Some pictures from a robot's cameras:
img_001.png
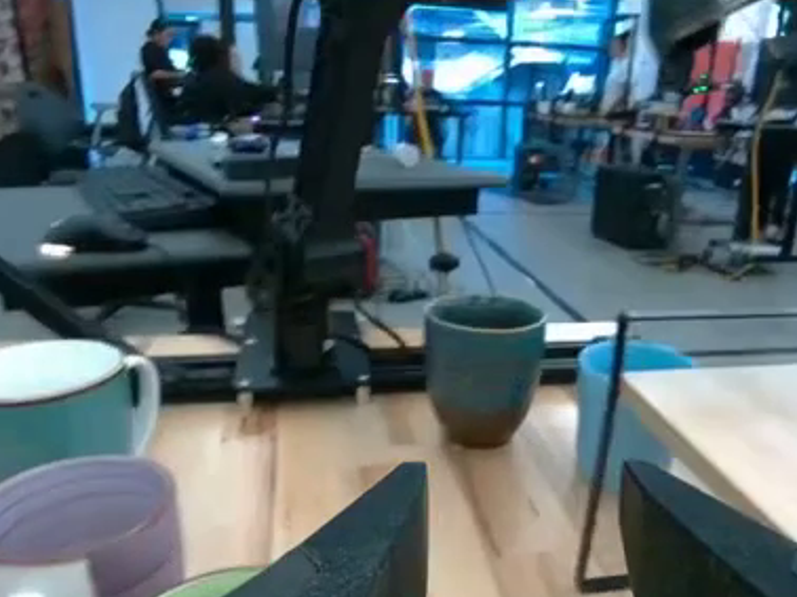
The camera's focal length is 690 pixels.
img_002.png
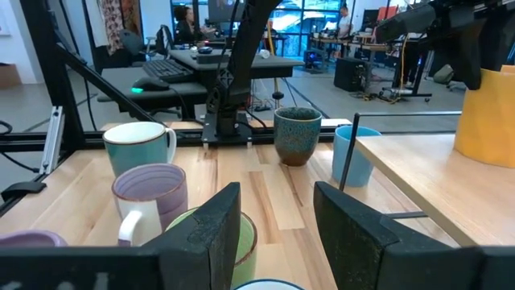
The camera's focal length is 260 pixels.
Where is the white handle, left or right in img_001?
Left.
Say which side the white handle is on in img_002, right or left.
Left.
